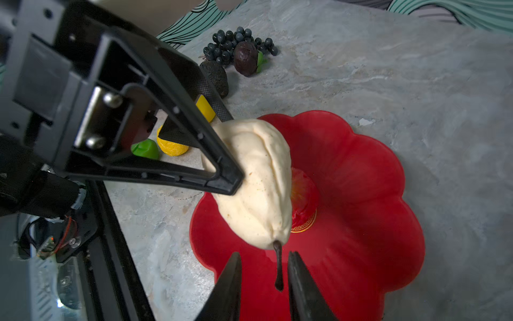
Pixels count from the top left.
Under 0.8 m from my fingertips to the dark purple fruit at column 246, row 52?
yes
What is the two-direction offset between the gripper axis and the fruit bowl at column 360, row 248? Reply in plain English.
The in-plane displacement from the gripper axis to the fruit bowl at column 360, row 248 amounts to 0.112 m right and 0.091 m down.
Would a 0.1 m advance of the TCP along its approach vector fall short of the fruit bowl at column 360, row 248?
no
